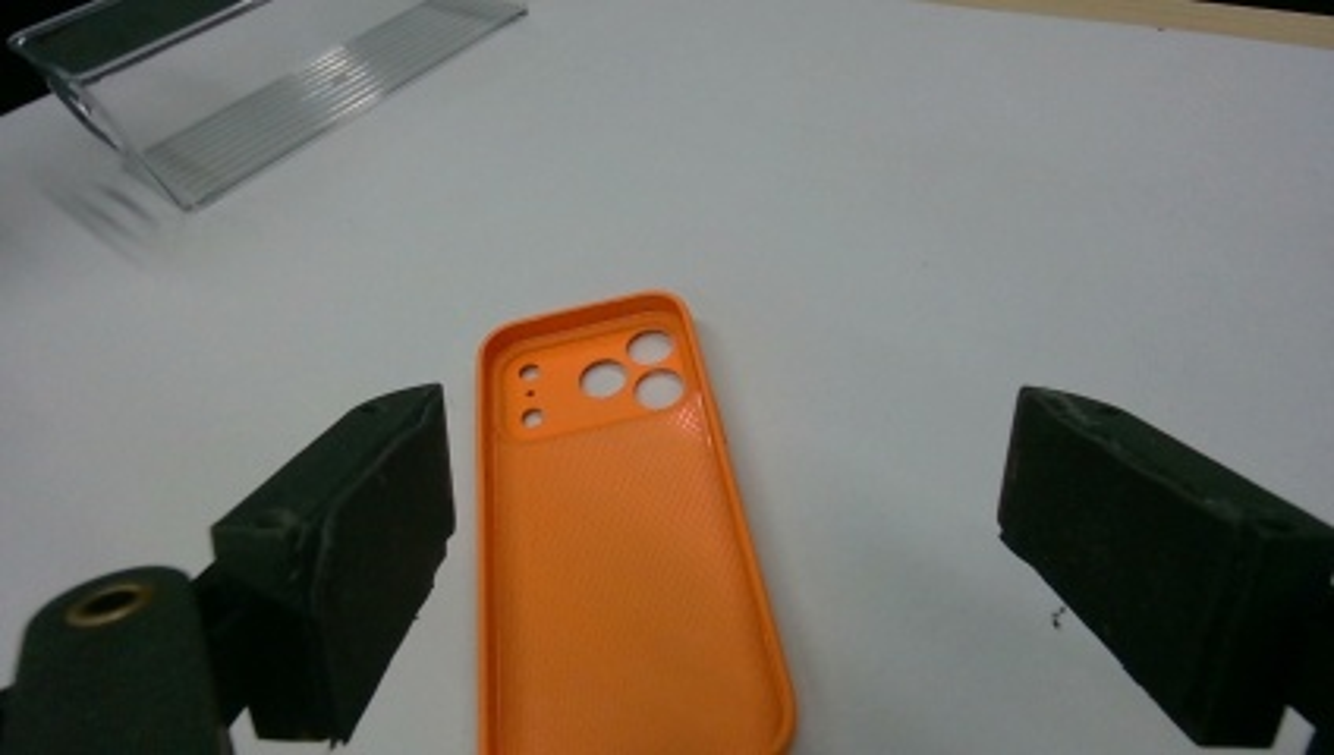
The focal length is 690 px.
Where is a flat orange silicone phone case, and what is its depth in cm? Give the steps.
Location: (627, 533)
Endpoints: (479, 523), (744, 523)
Size in the image = 744 - 479 = 265 px
Physical size ~ 7.8 cm
Depth = focal length * physical size / size in the image = 690 * 7.8 / 265 = 20.3 cm
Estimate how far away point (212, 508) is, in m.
0.225
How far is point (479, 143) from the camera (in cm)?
35.4
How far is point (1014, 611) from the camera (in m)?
0.169
